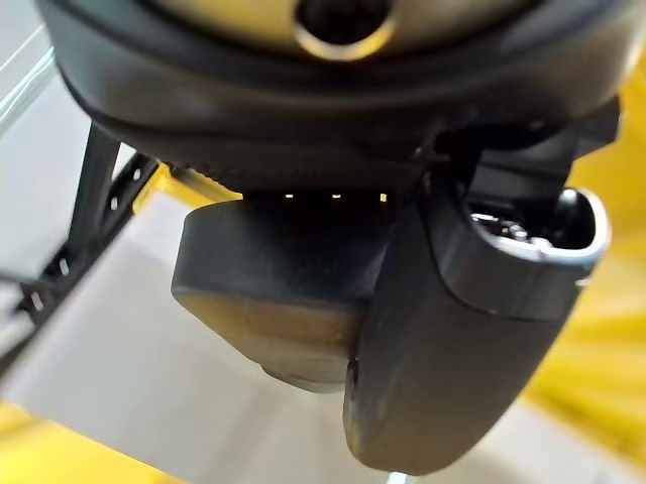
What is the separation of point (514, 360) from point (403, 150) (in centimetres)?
5.7

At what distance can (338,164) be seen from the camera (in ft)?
0.227

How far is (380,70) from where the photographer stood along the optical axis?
1.95 inches

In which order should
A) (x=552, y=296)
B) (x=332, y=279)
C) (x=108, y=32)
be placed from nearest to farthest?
(x=108, y=32) → (x=552, y=296) → (x=332, y=279)

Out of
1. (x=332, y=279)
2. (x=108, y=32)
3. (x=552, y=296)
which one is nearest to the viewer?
(x=108, y=32)

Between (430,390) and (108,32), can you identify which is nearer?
(108,32)

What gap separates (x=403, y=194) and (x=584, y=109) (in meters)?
0.042

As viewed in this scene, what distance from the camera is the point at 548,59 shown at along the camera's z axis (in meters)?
0.044

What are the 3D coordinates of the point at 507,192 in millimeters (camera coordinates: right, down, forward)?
(36, -13, 65)

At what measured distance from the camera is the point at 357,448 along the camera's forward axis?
10.6 cm

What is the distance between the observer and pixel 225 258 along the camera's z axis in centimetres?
9.8

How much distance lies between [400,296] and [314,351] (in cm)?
4.4

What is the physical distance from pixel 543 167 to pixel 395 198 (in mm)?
39

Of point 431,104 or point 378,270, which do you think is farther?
point 378,270

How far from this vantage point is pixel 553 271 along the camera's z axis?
60mm

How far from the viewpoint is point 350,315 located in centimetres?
9.1

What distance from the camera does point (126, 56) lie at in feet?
0.154

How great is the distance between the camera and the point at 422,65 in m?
0.048

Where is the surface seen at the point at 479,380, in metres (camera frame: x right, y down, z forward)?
(0.036, 0.032, 0.078)

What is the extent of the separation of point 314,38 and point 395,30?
0.49 inches

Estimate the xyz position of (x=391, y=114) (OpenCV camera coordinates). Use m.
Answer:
(0.009, -0.024, 0.053)

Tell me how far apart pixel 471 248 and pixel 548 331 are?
0.030 meters
